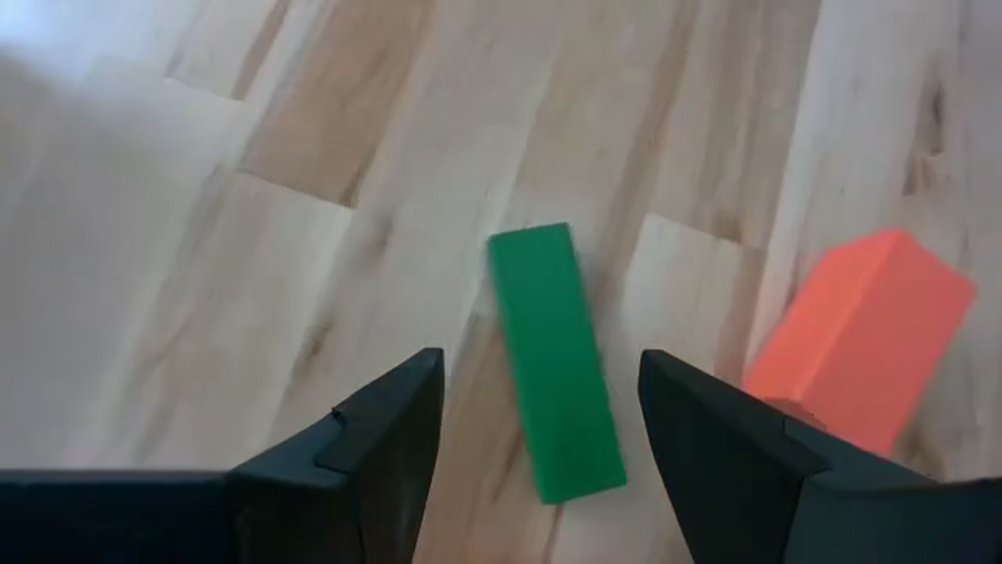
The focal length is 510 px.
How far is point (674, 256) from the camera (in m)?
0.164
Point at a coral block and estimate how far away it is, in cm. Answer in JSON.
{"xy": [854, 339], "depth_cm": 13.4}
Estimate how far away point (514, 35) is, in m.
0.171
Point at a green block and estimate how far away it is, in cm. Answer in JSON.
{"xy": [558, 364], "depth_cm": 14.0}
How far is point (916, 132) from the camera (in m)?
0.182
